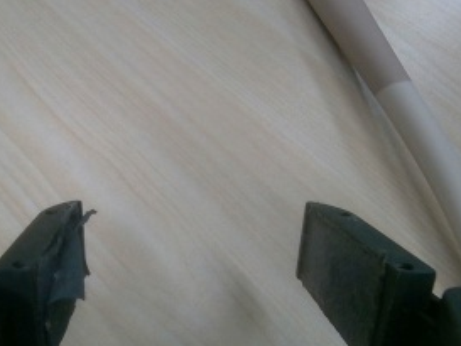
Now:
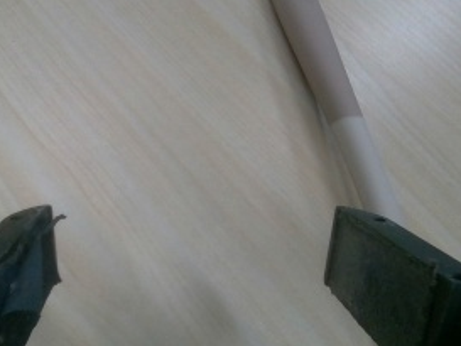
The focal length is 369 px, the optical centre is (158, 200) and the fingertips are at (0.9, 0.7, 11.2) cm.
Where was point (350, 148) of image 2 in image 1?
[401, 116]
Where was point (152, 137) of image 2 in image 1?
[190, 123]
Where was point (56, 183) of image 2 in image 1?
[97, 175]
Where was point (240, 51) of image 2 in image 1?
[270, 32]
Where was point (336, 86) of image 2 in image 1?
[377, 55]
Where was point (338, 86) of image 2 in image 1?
[379, 55]
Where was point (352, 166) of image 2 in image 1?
[404, 134]
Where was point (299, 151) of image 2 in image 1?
[345, 124]
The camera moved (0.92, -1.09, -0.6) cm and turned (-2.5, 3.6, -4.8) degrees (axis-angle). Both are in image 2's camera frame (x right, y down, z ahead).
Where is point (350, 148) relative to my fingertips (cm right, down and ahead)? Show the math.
In image 1: (401, 116)
Lens distortion: small
Without the rotation = (401, 116) rotated by (2.5, -3.6, 4.8) degrees = (378, 122)
Parallax in x = 378 − 350 = 28 px
Pixels from centre = 378 − 158 = 220 px
Depth = (focal length × move right − pixels from centre × move ahead) / parallax = (369 × 0.92 − 220 × (-0.6)) / 28 = (339.48 − (-132)) / 28 = 471.48 / 28 = 16.8 cm
Right of the camera ≈ 8.9 cm
Down from the camera ≈ -2.4 cm
Offset = (right, down, depth) − fingertips = (8.9, -2.4, 16.8) − (0.9, 0.7, 11.2) = (8.0, -3.1, 5.6) cm
Would closing now pinch that exact spot? no
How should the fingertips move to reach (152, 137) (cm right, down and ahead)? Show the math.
In image 1: (190, 123)
Lens distortion: small
Without the rotation = (190, 123) rotated by (2.5, -3.6, 4.8) degrees = (174, 108)
Parallax in y = 108 − 137 = -29 px
Pixels from centre = 108 − 200 = -92 px
Depth = (focal length × move down − pixels from centre × move ahead) / parallax = (369 × (-1.09) − (-92) × (-0.6)) / (-29) = (-402.21 − 55.2) / (-29) = -457.41 / (-29) = 15.8 cm
Right of the camera = (x − centre x) × depth / focal length = (152 − 158) × 15.8 / 369 = -0.3 cm
Down from the camera = (y − centre y) × depth / focal length = (137 − 200) × 15.8 / 369 = -2.7 cm
Offset = (right, down, depth) − fingertips = (-0.3, -2.7, 15.8) − (0.9, 0.7, 11.2) = (-1.2, -3.4, 4.6) cm
Would closing now pinch that exact spot? no
